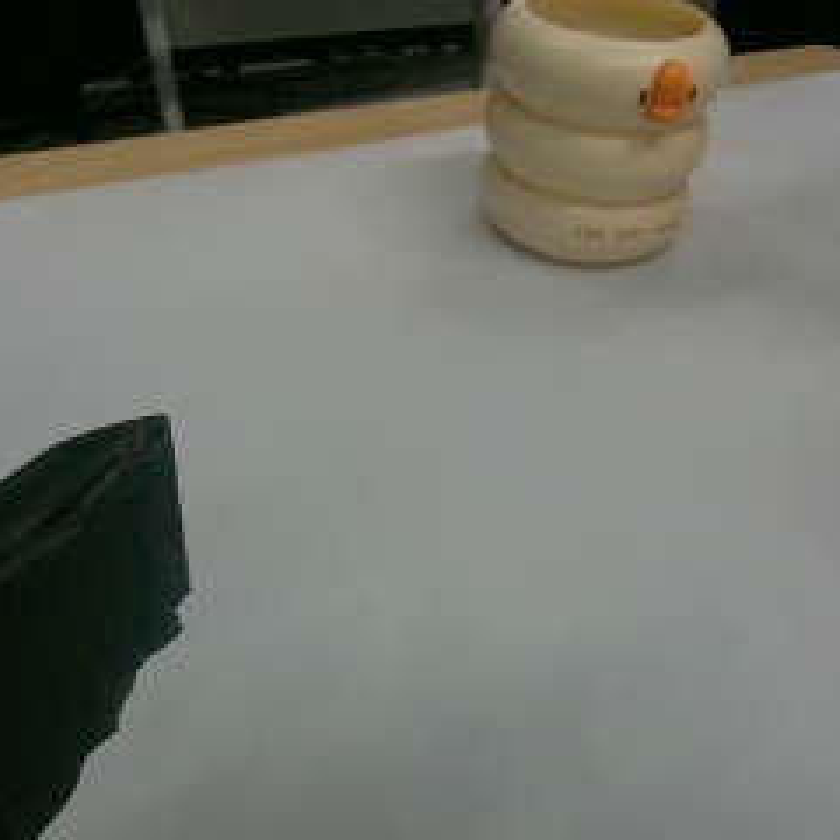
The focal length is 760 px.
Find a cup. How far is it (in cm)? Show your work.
Location: (600, 134)
Edge pixels: (488, 133), (705, 133)
Size in the image = 705 - 488 = 217 px
Physical size: about 9.5 cm
Depth = focal length * physical size / size in the image = 760 * 9.5 / 217 = 33.3 cm
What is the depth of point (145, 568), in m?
0.080
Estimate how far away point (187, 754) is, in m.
0.185
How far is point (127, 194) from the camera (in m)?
0.375
